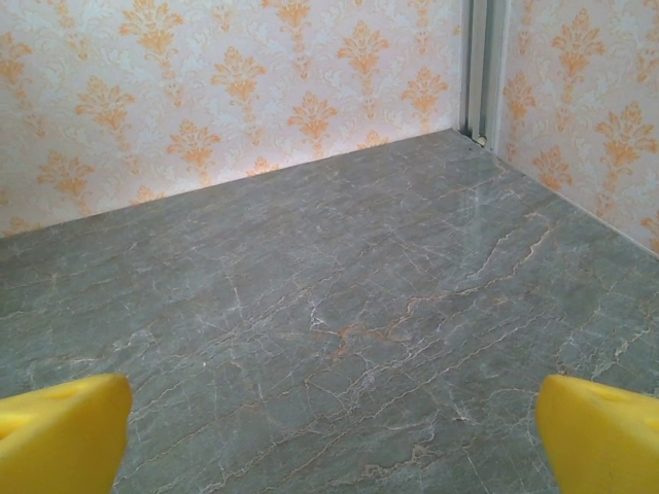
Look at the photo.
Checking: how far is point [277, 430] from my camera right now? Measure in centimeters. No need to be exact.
20 cm
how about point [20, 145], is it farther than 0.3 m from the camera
yes
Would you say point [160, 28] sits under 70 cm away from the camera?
yes
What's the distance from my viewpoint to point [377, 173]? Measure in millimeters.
414 mm
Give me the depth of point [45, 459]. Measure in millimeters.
67 mm
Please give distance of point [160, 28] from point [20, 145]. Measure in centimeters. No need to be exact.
19 cm
